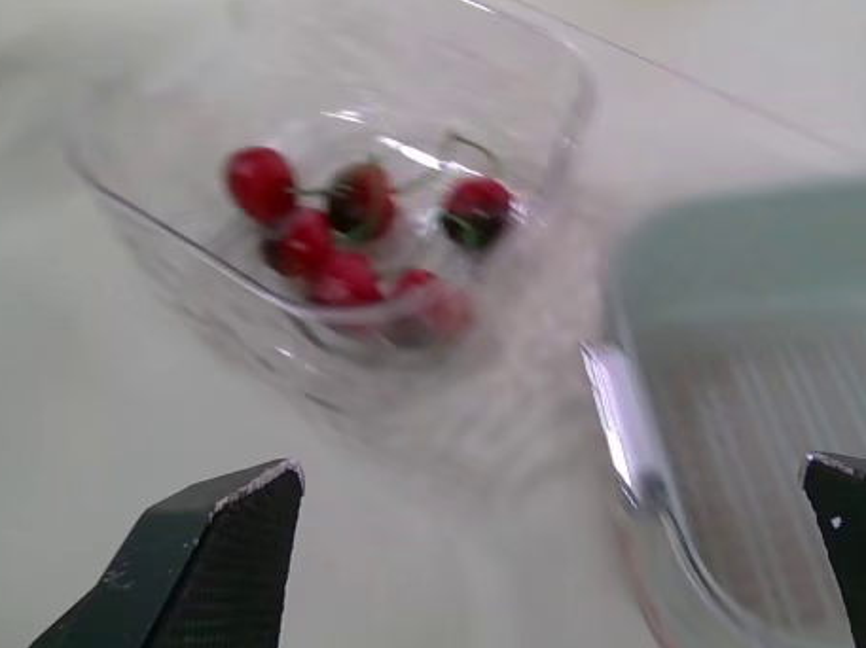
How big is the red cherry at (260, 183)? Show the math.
True size ≈ 2.6 cm
Edges: (239, 205), (285, 160)
Size in pixels = sqrt((285 - 239)^2 + (205 - 160)^2) = 64 px
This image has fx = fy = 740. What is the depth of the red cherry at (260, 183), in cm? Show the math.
Distance = focal length * true size / size in pixels = 740 * 2.6 / 64 = 30.1 cm
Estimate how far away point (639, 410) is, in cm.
19.3
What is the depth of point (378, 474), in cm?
26.5
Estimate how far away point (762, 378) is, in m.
0.28
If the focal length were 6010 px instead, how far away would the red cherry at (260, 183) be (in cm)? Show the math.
Distance = focal length * true size / size in pixels = 6010 * 2.6 / 64 = 244.2 cm
